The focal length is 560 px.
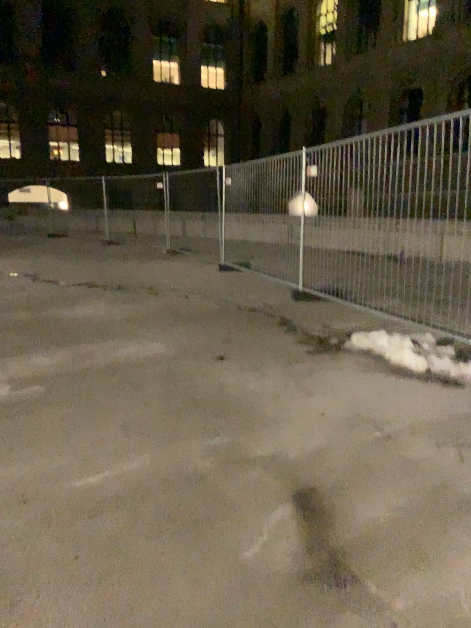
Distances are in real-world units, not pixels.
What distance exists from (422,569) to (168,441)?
1.46m

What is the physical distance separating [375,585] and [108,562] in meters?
0.96

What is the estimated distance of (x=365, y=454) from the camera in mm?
2870

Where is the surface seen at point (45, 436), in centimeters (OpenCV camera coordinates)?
(-106, 69, 310)

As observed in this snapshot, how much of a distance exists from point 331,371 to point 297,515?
2.06 meters

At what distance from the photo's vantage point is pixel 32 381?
407cm

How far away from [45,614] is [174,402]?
188 centimetres

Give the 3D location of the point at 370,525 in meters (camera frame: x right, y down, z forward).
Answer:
(0.55, 0.87, 2.28)

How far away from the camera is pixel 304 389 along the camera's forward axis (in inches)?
152

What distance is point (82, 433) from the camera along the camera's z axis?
313 centimetres

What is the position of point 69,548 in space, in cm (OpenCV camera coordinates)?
(-63, 89, 210)

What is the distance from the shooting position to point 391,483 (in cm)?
259

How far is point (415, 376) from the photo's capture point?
416 centimetres

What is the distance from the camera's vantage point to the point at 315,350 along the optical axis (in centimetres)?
495

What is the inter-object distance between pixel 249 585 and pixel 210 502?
1.73 feet

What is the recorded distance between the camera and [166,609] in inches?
71.9

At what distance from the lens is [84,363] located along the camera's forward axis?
4.53m

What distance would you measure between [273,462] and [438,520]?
31.7 inches
